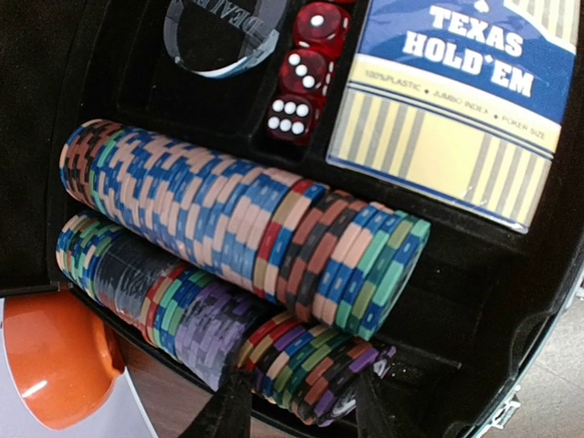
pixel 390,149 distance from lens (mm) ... 82
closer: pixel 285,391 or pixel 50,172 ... pixel 285,391
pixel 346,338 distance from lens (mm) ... 89
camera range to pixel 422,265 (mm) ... 105
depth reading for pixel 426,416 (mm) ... 102
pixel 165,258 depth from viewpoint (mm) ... 109
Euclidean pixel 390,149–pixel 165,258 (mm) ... 88
